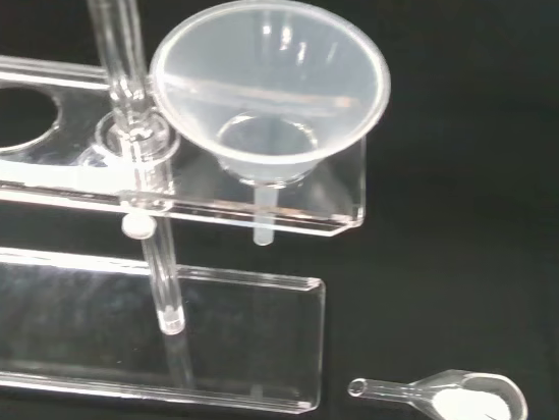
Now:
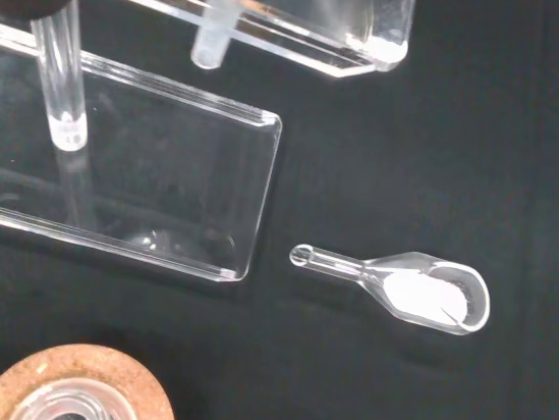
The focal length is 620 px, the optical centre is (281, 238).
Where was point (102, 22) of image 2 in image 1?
[185, 241]
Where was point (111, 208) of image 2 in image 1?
[207, 372]
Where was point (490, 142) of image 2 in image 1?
[498, 271]
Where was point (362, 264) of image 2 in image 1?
[408, 387]
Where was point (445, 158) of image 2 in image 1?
[463, 290]
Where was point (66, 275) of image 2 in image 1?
out of view
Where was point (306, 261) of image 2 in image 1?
[362, 392]
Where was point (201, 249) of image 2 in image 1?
[278, 393]
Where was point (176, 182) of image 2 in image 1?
[252, 345]
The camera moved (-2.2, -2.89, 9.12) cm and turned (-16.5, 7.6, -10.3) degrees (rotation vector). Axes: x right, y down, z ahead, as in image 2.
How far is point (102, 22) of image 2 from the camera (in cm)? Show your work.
In image 1: (185, 241)
Lens distortion: small
Corrected for the turn = (185, 241) rotated by (16.5, -7.6, 10.3) degrees = (110, 29)
Disparity in x = 110 - 102 = 8 px, too small to triangulate
Depth ≈ 33.1 cm
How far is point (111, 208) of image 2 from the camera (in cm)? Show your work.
In image 1: (207, 372)
Lens distortion: small
Corrected for the turn = (207, 372) rotated by (16.5, -7.6, 10.3) degrees = (117, 170)
Disparity in y = 170 - 208 = -38 px
Pixels from centre = 170 - 238 = -68 px
Depth = (focal length × move down - pixels from centre × move ahead) / disparity = (620 × (-2.89) - (-68) × 9.12) / (-38) = (-1791.8 - (-620.16)) / (-38) = -1171.64 / (-38) = 30.8 cm
